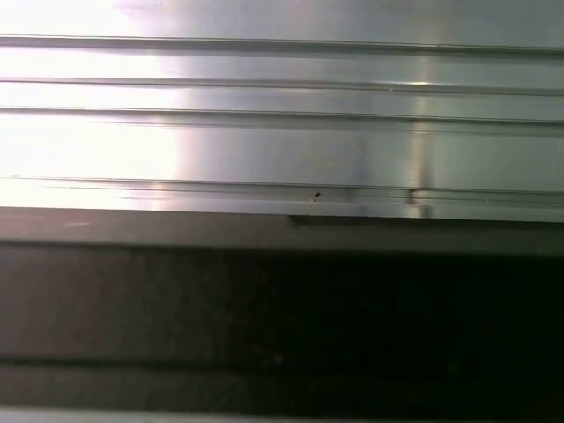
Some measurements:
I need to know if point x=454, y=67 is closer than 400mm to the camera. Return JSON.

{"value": true}

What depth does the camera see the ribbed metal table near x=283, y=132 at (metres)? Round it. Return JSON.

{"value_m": 0.20}

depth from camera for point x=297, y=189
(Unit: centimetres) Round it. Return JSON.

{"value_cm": 21}

